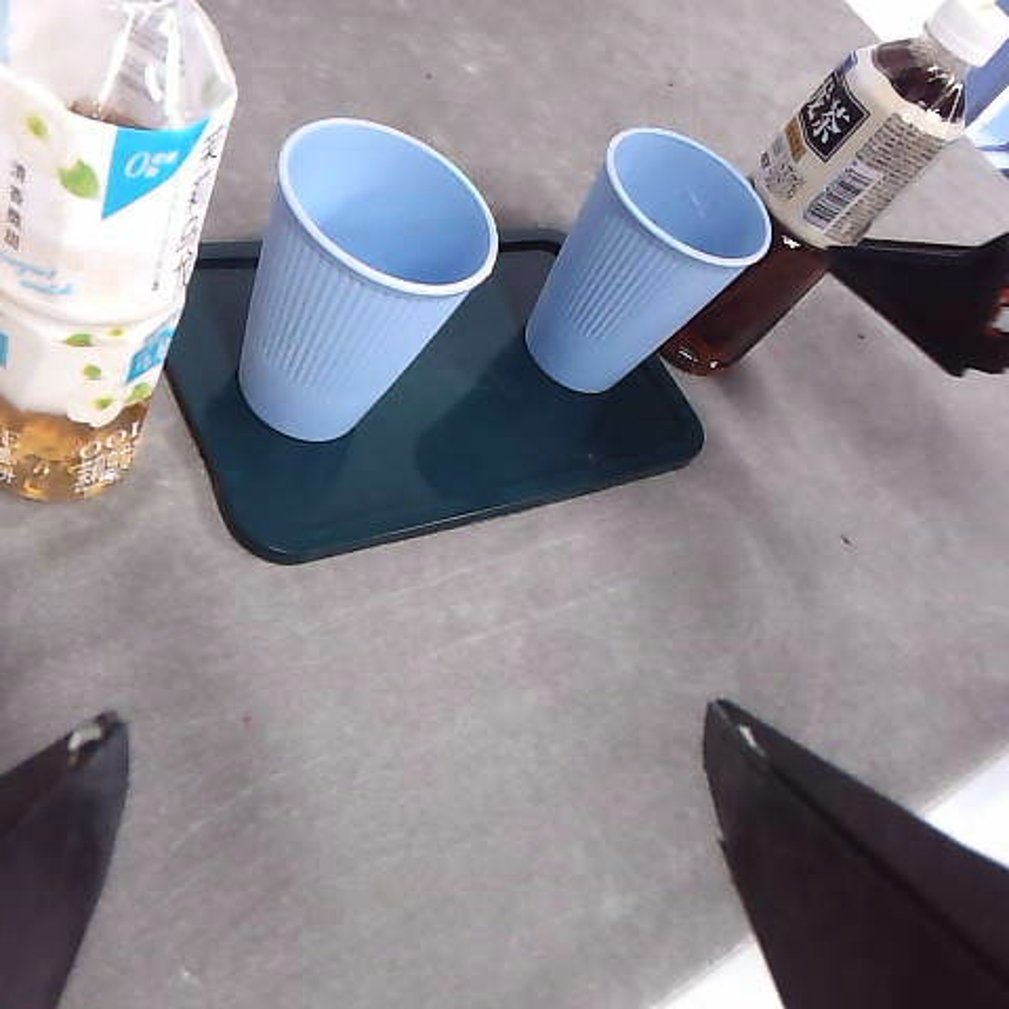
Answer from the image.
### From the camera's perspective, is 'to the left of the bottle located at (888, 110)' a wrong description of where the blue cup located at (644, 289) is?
no

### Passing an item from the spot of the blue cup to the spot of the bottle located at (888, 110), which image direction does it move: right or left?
right

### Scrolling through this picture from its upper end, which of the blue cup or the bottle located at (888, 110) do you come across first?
the bottle

